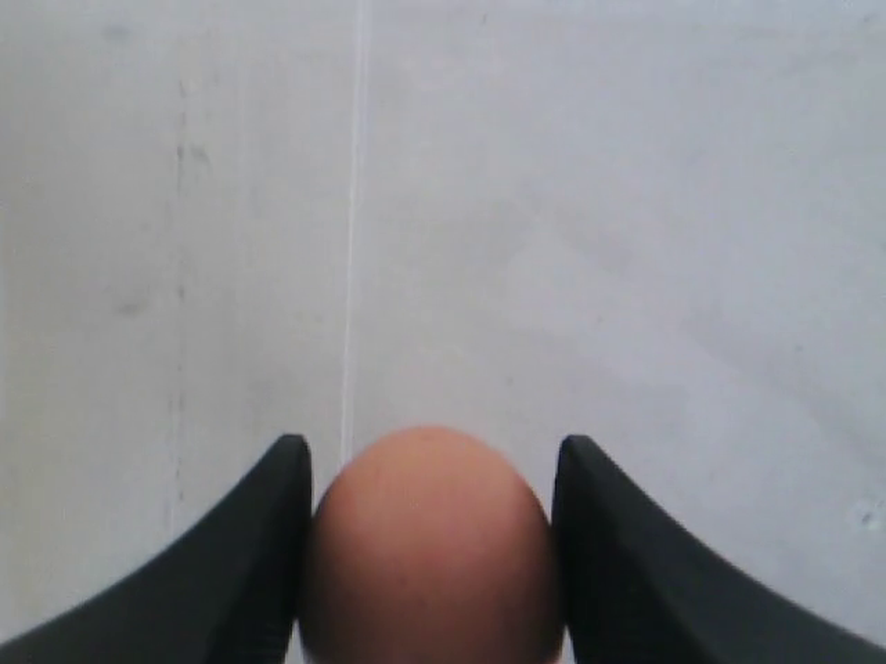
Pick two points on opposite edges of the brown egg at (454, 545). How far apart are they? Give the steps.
Real size: about 3.5 cm
Opposite edges: (309, 545), (553, 545)
Apparent size = 553 - 309 = 244 px
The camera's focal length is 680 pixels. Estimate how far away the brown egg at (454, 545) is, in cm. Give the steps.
Depth = focal length * real size / apparent size = 680 * 3.5 / 244 = 9.8 cm
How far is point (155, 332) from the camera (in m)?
0.152
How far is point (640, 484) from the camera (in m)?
0.153
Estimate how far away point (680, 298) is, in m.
0.150
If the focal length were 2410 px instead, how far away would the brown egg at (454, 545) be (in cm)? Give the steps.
Depth = focal length * real size / apparent size = 2410 * 3.5 / 244 = 34.6 cm
